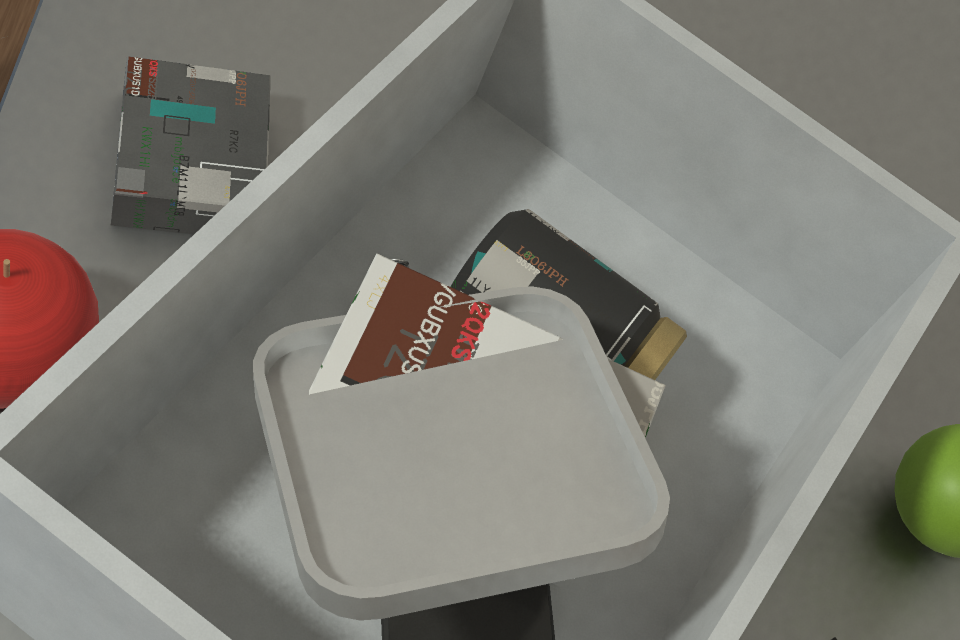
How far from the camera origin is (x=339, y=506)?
56.8 centimetres

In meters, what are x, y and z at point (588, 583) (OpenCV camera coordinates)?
(0.050, 0.120, 0.697)

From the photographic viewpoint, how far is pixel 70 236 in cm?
72.1

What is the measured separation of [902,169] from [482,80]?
25.8cm

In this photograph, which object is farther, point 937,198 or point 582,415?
point 937,198

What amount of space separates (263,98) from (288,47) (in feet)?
0.224

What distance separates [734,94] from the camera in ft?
2.376

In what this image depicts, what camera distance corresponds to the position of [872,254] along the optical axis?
29.18 inches

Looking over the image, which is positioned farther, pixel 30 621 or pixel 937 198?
pixel 937 198

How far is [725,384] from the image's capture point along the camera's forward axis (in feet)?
2.540

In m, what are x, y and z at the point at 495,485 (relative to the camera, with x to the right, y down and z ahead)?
(0.006, 0.063, 0.579)

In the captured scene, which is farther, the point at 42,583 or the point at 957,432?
the point at 957,432

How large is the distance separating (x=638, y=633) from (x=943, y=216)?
23.9cm

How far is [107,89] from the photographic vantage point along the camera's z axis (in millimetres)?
769

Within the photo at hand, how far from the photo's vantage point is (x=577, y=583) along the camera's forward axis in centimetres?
69.6

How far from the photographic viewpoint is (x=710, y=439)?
755 millimetres

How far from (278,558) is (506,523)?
0.462 ft

